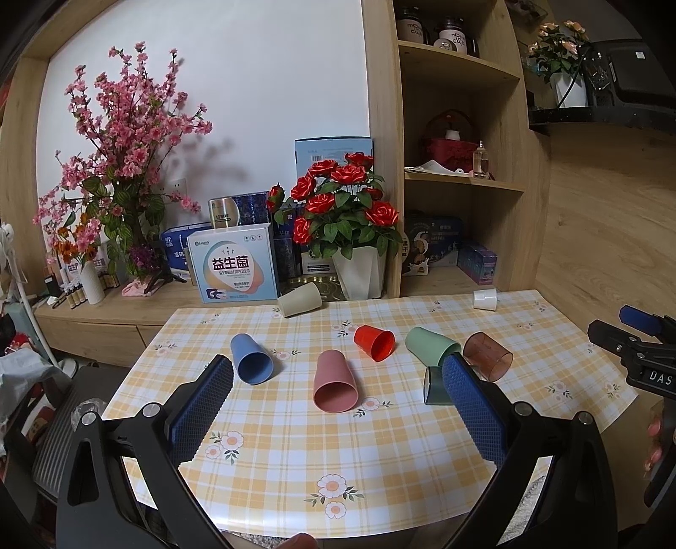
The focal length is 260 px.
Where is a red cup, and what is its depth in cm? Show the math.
Position in the image: (375, 342)
Opposite edges: (360, 326), (391, 354)
Apparent span = √((391 - 360)² + (354 - 326)²) = 42 px
Real span ≈ 8.8 cm
Distance = focal length × real span / apparent span = 260 × 8.8 / 42 = 54.5 cm
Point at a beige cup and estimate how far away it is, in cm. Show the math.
Position in the image: (300, 300)
Opposite edges: (278, 308), (319, 293)
Apparent span = √((319 - 278)² + (308 - 293)²) = 44 px
Real span ≈ 11.2 cm
Distance = focal length × real span / apparent span = 260 × 11.2 / 44 = 66.2 cm
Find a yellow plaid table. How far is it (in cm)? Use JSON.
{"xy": [380, 486], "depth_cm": 26.2}
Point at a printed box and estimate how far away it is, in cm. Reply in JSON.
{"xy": [233, 270], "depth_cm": 76.0}
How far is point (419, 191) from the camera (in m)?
0.928
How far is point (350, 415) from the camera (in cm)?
38.2
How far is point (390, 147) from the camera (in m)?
0.610
